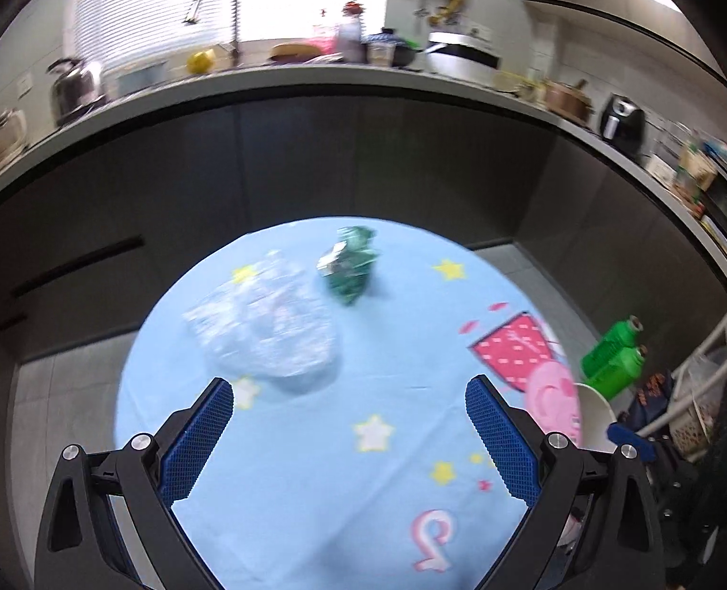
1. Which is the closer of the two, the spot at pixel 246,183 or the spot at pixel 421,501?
The spot at pixel 421,501.
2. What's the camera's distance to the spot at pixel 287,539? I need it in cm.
17 cm.
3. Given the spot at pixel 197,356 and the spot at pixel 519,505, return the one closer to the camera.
The spot at pixel 519,505.
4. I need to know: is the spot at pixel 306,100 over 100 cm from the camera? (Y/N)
N.
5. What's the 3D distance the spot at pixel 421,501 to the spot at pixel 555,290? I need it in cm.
148 cm.
